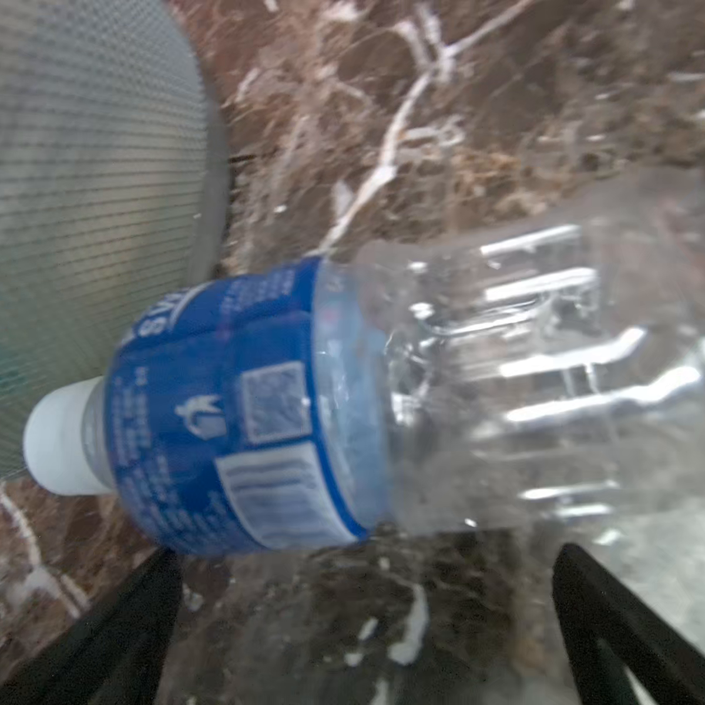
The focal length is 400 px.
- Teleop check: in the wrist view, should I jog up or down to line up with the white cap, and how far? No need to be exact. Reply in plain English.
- I'd say 3 cm up.
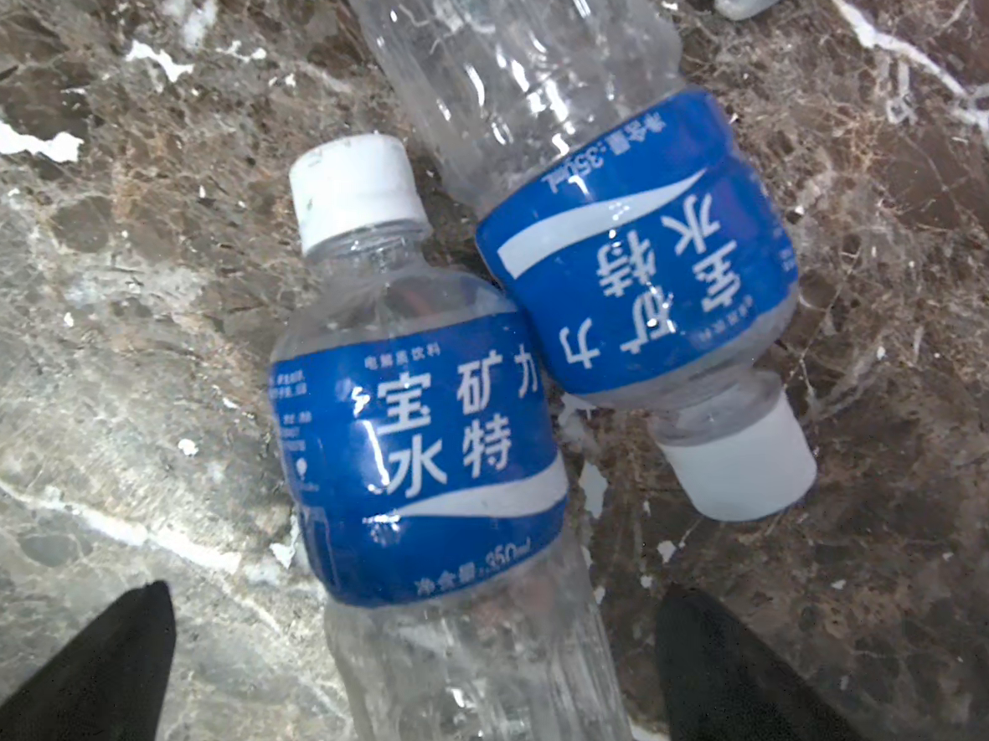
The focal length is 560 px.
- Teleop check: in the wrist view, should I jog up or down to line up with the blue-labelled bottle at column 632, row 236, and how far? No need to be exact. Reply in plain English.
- I'd say 5 cm up.
